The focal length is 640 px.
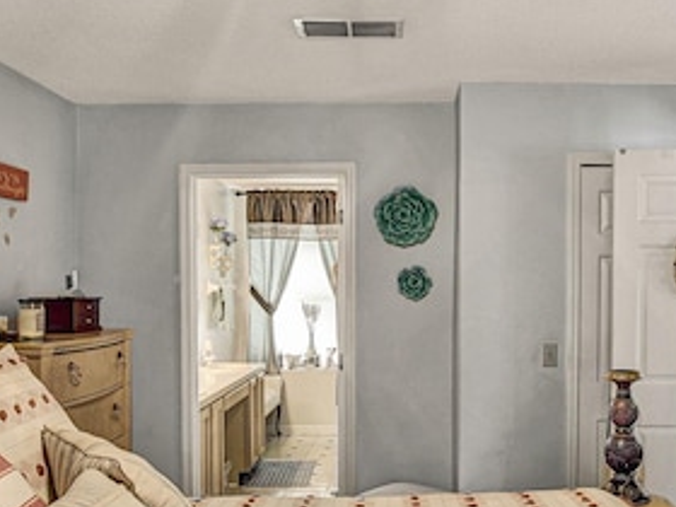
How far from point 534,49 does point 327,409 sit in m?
4.62

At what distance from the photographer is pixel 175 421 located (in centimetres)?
378

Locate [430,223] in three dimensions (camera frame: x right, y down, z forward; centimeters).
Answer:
(56, -17, 360)

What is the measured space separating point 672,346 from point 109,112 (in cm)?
331

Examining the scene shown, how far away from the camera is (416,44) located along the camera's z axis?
276cm

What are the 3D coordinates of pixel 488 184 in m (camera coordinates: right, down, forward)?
(0.81, -0.36, 3.27)

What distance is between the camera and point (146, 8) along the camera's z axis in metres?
2.49

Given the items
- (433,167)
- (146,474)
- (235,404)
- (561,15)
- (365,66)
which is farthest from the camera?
(235,404)

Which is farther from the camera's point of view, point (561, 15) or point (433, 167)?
point (433, 167)

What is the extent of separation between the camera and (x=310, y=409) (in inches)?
256

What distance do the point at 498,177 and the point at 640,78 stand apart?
0.87m

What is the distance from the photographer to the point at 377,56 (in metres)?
2.94

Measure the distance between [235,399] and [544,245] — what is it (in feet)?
8.56

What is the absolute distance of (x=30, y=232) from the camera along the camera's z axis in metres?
3.44

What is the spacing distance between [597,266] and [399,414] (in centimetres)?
139

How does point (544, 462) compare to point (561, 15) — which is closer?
point (561, 15)

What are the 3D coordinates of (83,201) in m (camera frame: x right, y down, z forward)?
(-1.43, -0.29, 3.93)

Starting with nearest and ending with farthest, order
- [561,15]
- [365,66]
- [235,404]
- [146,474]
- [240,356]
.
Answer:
[146,474]
[561,15]
[365,66]
[235,404]
[240,356]

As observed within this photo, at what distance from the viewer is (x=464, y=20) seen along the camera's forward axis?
2.46 m

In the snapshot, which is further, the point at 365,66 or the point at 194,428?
the point at 194,428

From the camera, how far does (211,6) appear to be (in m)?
2.46

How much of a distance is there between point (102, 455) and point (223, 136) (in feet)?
8.40

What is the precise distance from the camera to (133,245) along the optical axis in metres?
3.88
